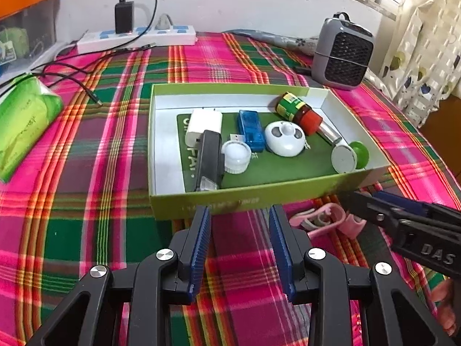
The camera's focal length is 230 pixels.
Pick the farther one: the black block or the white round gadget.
the white round gadget
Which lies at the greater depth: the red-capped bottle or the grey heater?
the grey heater
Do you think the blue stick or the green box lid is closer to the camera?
the green box lid
